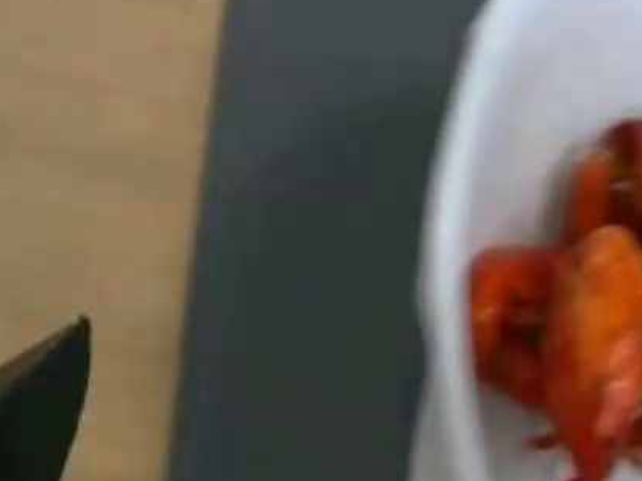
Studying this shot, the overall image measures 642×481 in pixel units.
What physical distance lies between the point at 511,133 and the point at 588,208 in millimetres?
41

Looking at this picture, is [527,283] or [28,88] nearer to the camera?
[527,283]

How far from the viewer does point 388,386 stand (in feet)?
0.77

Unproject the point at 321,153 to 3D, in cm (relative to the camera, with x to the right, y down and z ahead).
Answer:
(0.0, -2.3, 27.5)

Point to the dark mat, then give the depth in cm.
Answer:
(306,274), 24.9 cm

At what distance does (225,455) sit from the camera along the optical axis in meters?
0.21

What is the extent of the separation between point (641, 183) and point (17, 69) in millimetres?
208

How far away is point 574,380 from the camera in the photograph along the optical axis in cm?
20.4

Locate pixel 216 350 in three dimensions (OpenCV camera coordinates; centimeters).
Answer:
(-3.1, 2.5, 23.0)

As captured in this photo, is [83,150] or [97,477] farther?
[83,150]

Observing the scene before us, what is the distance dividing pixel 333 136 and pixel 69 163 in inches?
3.60

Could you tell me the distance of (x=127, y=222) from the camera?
24.7 cm

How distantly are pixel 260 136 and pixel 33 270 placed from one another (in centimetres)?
8.5

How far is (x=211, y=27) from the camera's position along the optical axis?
297 millimetres

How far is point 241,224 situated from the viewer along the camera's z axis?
0.25 meters

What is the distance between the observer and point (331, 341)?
0.780ft

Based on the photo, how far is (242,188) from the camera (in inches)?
10.29
